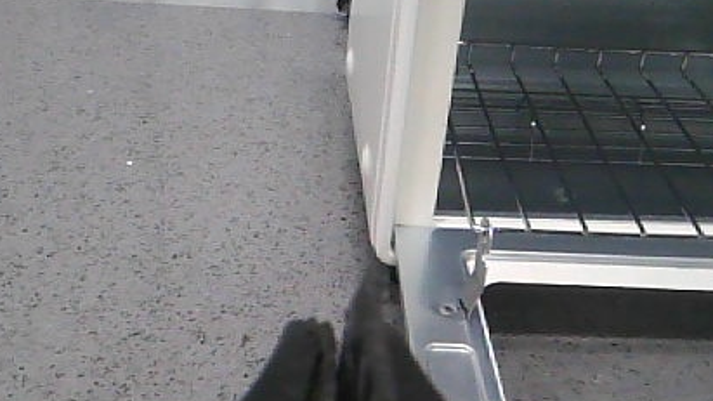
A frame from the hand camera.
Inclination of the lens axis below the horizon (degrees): 32
